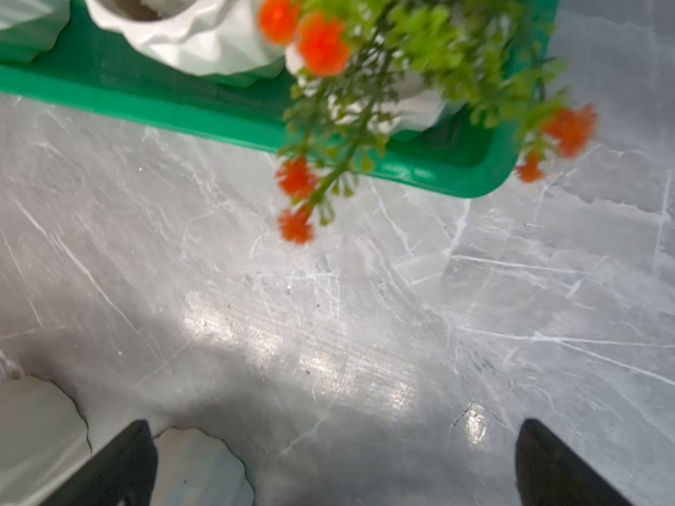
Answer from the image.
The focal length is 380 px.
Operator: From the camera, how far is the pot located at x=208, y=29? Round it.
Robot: 0.15 m
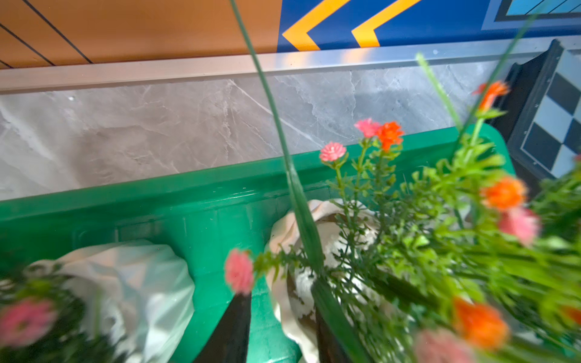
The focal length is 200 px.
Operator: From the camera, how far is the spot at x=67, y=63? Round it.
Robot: 0.21 m
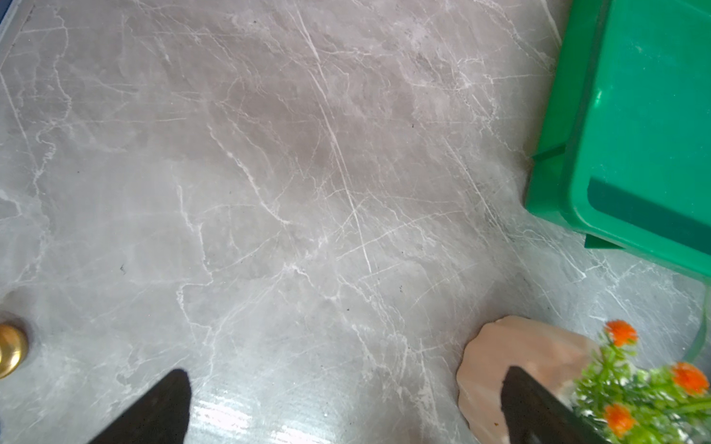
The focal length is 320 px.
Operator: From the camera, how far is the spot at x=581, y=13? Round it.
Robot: 0.25 m
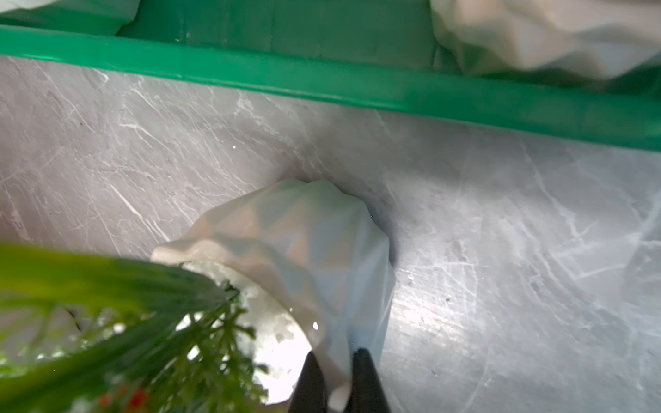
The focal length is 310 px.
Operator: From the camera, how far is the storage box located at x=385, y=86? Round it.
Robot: 0.09 m
